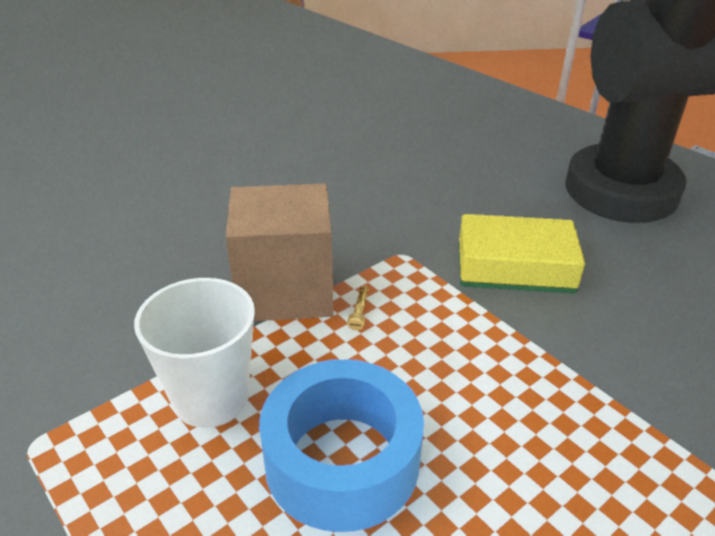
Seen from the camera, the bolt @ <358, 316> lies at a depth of sixty centimetres.
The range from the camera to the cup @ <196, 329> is fifty-four centimetres.
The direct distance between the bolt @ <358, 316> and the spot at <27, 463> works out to twenty-eight centimetres.
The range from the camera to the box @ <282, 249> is fifty-seven centimetres.
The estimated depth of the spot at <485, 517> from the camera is forty-six centimetres.
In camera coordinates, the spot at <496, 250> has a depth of sixty-four centimetres.
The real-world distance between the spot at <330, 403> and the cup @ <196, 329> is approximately twelve centimetres.
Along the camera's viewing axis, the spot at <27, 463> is fifty centimetres out.
